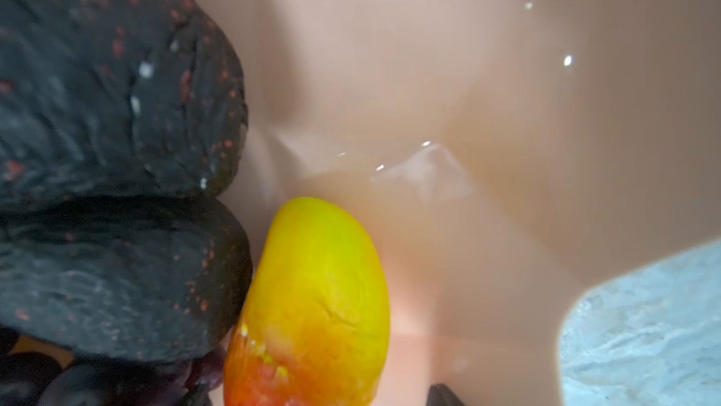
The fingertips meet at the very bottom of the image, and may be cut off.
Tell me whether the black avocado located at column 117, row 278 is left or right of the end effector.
The black avocado located at column 117, row 278 is positioned to the gripper's left.
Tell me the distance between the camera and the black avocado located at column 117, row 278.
The depth of the black avocado located at column 117, row 278 is 7 centimeters.
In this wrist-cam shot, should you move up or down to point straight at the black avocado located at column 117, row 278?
To face the black avocado located at column 117, row 278 head-on, the arm should shift in its camera frame up.
